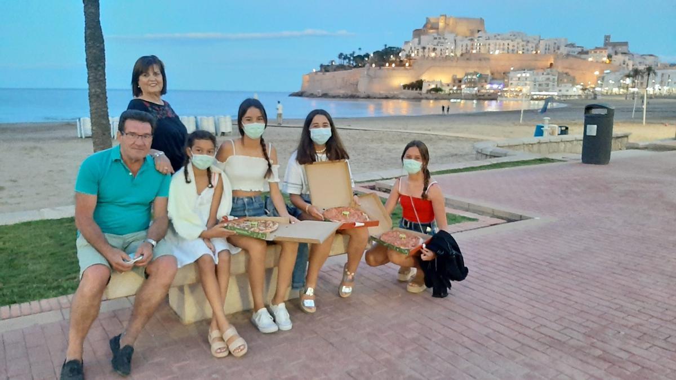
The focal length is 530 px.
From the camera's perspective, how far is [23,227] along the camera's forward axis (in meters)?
6.51

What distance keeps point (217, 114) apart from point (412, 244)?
6491cm

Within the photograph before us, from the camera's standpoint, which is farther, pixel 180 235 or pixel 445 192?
pixel 445 192

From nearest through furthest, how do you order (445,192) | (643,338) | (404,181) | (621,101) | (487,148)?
(643,338) → (404,181) → (445,192) → (487,148) → (621,101)

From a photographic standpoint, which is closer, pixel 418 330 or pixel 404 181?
pixel 418 330

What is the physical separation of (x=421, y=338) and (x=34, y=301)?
3.06 metres

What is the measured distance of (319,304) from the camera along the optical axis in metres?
4.36

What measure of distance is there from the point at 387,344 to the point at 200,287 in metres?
1.41

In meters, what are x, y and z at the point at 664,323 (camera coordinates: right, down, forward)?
(2.48, 1.02, 4.06)

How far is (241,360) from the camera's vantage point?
3404mm

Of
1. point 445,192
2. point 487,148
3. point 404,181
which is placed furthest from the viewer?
point 487,148

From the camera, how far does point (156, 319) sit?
3996 mm

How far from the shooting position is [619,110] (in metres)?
46.8

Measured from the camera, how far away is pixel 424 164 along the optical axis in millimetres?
4621

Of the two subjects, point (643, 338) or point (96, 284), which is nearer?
point (96, 284)

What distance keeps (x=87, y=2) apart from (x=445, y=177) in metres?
6.83

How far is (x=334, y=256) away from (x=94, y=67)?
4614 millimetres

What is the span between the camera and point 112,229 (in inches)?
139

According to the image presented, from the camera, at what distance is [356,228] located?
4352mm

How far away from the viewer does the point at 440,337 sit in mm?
3777

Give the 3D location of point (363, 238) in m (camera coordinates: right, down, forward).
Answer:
(0.21, 0.40, 4.39)

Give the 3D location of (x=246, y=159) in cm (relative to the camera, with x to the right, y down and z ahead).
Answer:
(-71, -24, 412)

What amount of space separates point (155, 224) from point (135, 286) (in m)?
0.43
